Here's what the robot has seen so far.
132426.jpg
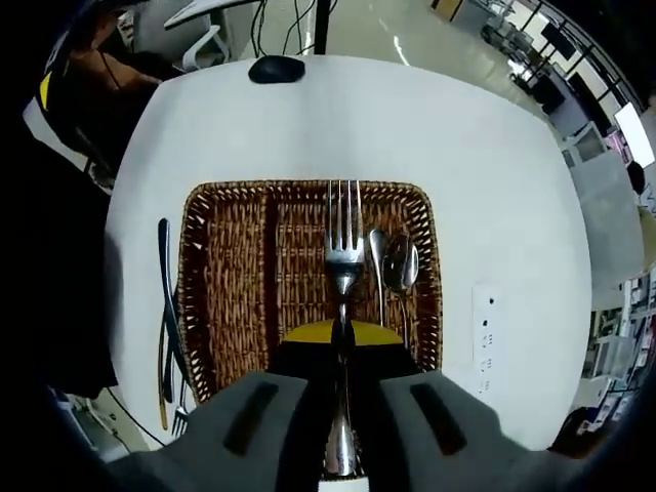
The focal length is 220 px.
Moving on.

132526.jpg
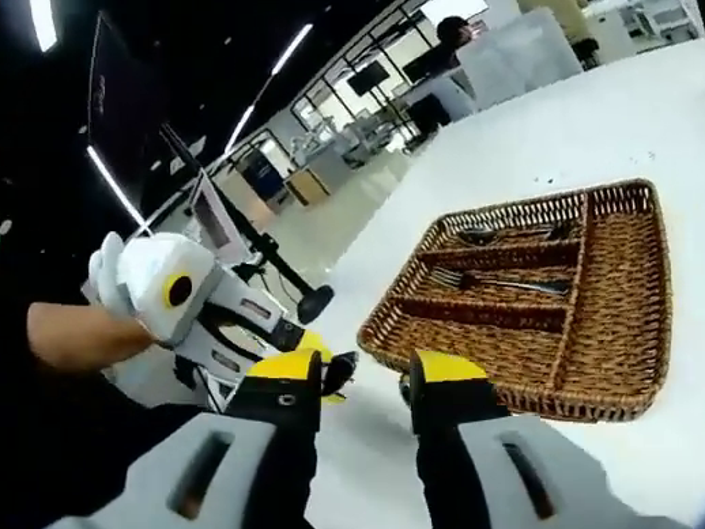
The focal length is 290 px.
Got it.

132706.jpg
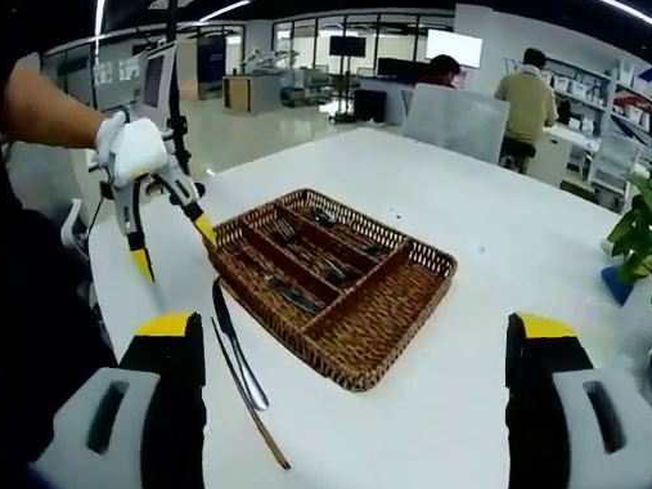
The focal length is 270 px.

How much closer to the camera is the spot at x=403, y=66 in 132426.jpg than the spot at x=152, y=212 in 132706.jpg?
217 mm.
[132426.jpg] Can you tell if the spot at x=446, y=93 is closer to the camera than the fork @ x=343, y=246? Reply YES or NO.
NO.
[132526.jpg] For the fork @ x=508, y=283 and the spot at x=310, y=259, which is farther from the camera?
The spot at x=310, y=259.
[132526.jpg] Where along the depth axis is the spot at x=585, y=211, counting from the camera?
242 mm.
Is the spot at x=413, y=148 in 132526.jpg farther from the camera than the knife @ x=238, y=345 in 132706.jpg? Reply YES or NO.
YES.
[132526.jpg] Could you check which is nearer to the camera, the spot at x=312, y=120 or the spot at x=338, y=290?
The spot at x=338, y=290.
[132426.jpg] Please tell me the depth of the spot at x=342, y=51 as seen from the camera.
1584 mm.
